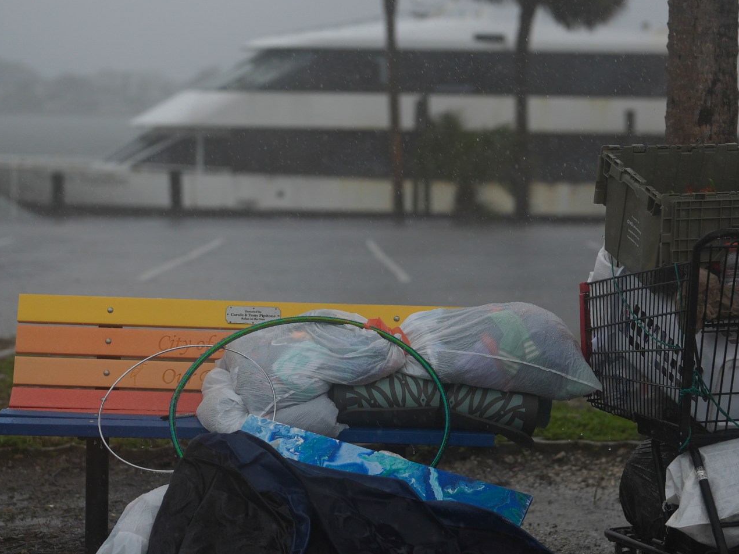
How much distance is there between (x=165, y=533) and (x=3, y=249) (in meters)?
13.5

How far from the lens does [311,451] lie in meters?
2.95

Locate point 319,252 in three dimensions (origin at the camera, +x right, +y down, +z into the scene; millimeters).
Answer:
(-716, -355, 15933)

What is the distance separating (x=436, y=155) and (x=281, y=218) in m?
3.58

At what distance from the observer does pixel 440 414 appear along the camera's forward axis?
3276mm

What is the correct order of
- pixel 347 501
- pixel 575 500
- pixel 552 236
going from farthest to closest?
1. pixel 552 236
2. pixel 575 500
3. pixel 347 501

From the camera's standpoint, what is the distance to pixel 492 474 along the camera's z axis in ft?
15.0

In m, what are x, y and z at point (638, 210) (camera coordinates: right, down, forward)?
(0.79, -0.19, 3.19)

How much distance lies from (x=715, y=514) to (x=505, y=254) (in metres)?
12.7

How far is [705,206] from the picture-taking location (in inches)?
120

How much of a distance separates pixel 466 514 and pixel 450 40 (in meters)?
22.7

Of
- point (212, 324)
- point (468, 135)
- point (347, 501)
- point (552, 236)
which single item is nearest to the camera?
point (347, 501)

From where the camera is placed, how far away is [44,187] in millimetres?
24168

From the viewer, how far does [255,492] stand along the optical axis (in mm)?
2822

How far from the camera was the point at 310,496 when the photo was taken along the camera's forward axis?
283cm

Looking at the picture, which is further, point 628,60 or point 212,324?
point 628,60

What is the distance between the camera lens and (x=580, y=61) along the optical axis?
1000 inches

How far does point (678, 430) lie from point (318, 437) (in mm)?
994

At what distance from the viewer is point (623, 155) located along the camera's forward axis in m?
3.60

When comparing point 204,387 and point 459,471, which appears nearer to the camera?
point 204,387

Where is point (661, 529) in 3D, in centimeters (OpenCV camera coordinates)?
(84, 73, 318)

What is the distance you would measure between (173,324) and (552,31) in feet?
75.4

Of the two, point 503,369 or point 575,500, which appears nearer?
point 503,369
